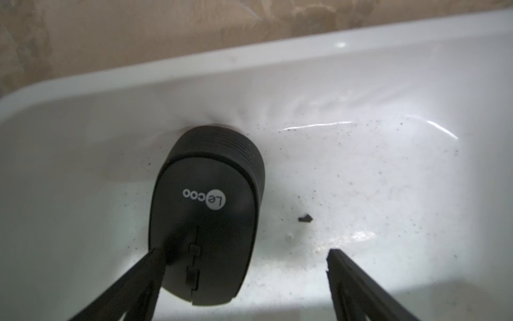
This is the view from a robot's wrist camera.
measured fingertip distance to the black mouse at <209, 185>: 0.044 metres.
